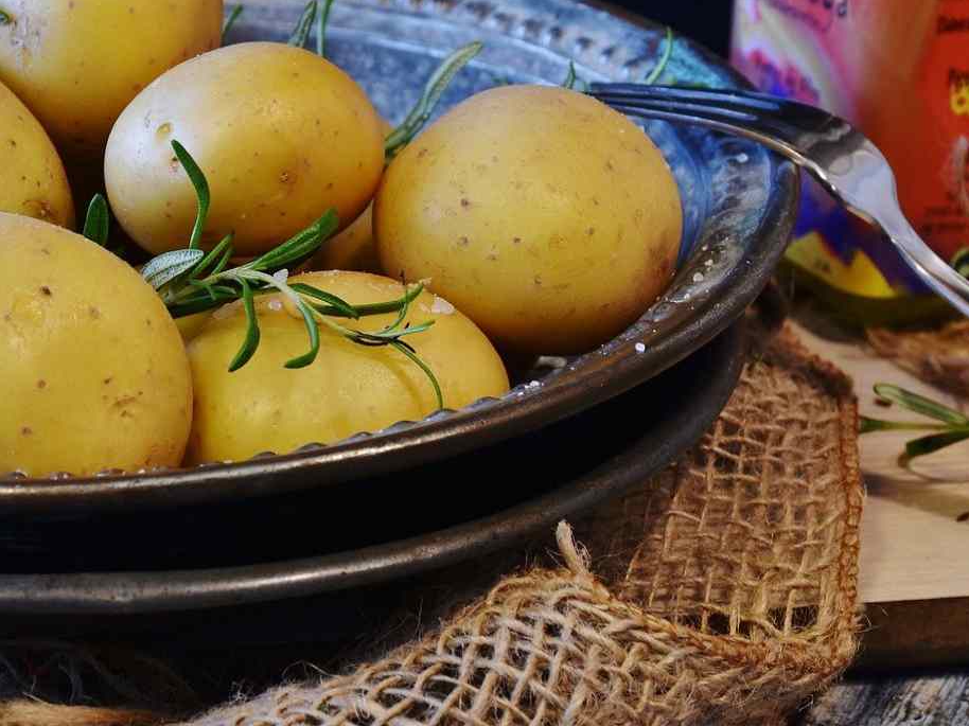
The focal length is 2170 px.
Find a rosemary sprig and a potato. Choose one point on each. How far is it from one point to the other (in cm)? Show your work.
Rosemary sprig: at (263, 279), depth ≈ 38.6 cm
Potato: at (10, 353), depth ≈ 36.1 cm
Offset across the image ≈ 4.3 cm
Depth offset = 38.6 - 36.1 = 2.5 cm
Total distance = √(offset across the image² + depth offset²) = √(4.3² + 2.5²) = 5.0 cm
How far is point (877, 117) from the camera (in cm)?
52.9
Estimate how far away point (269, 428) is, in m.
0.385
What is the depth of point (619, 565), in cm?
41.4
